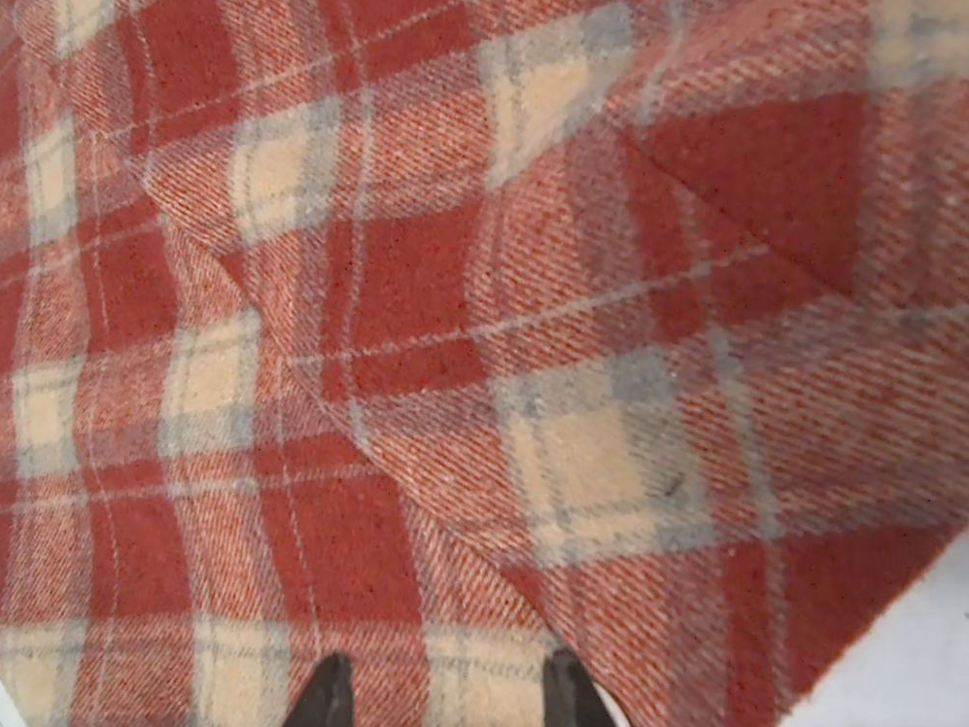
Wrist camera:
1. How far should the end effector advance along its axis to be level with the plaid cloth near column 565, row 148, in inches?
3.4
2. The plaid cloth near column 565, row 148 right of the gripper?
Yep.
